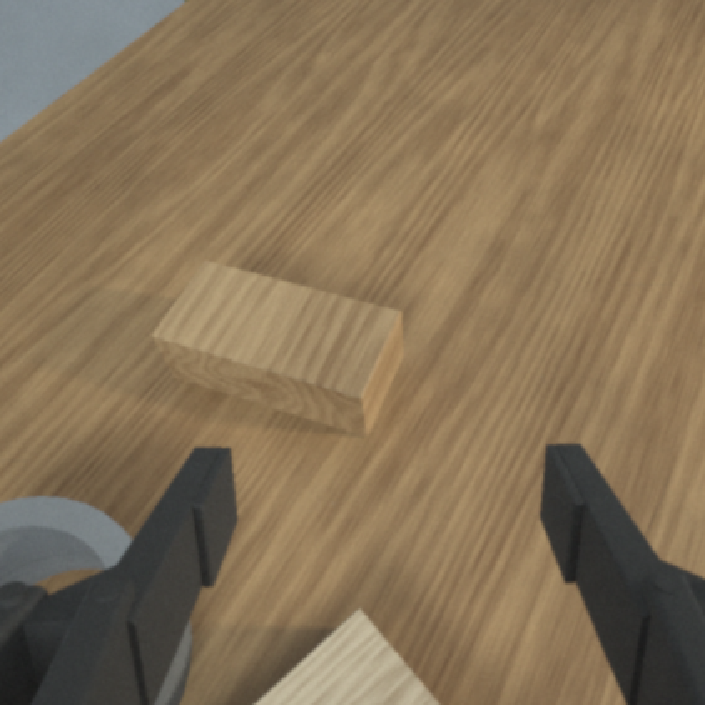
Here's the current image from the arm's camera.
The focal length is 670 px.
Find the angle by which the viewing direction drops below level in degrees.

~54 degrees

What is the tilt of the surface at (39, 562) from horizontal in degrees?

~90 degrees

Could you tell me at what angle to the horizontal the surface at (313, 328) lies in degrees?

~0 degrees

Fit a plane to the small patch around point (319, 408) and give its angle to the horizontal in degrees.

~90 degrees

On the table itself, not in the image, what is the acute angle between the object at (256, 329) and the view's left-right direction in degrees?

~22 degrees

